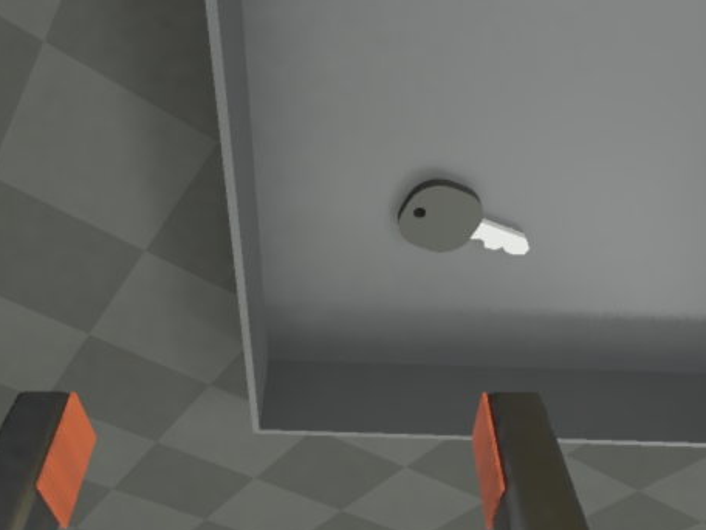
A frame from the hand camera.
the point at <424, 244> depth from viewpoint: 21 cm
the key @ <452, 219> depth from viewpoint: 20 cm
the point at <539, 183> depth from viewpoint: 20 cm
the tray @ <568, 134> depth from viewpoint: 18 cm
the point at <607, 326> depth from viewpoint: 24 cm
